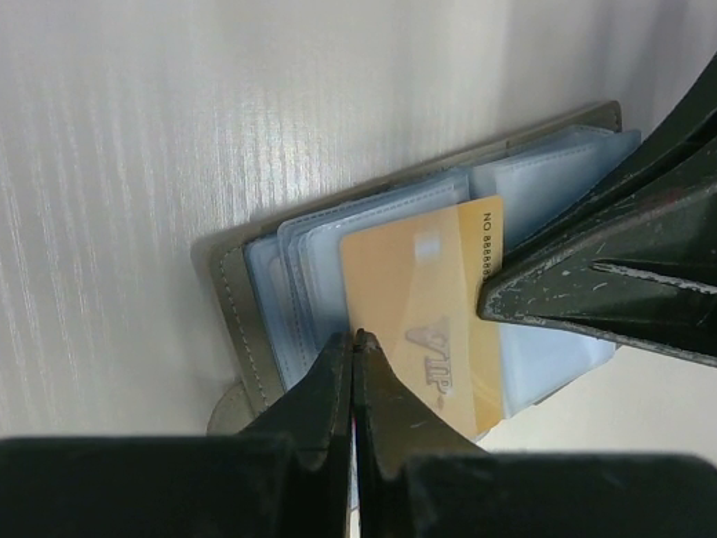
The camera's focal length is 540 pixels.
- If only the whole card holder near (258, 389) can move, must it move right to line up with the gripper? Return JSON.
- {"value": true}
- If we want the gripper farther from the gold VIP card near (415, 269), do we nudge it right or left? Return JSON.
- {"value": "left"}
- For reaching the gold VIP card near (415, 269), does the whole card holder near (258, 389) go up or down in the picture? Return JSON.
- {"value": "up"}
